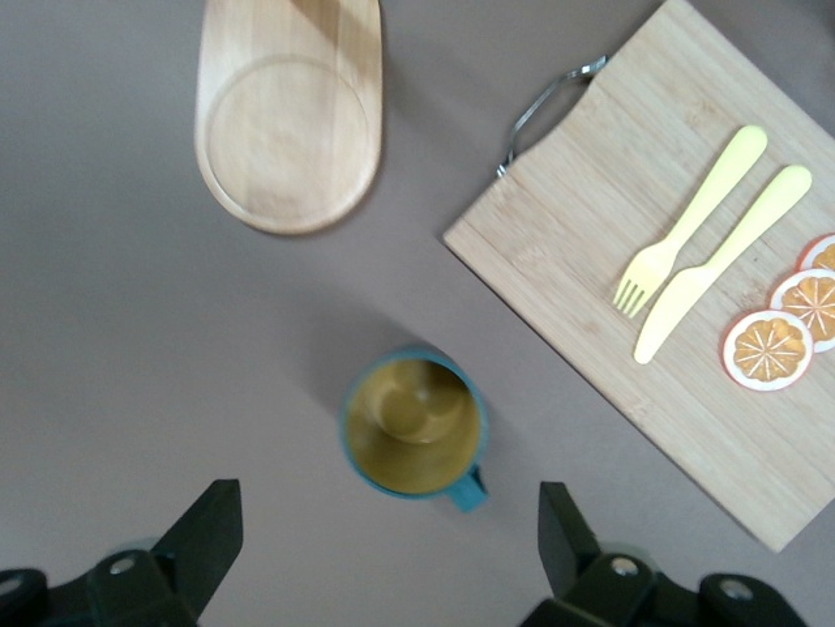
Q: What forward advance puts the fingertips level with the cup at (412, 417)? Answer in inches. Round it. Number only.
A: 8
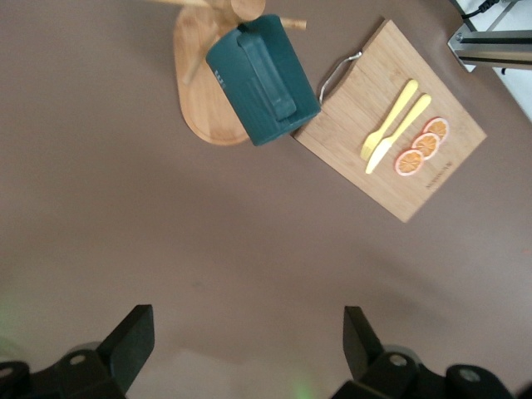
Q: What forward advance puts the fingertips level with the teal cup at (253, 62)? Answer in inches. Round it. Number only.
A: 4
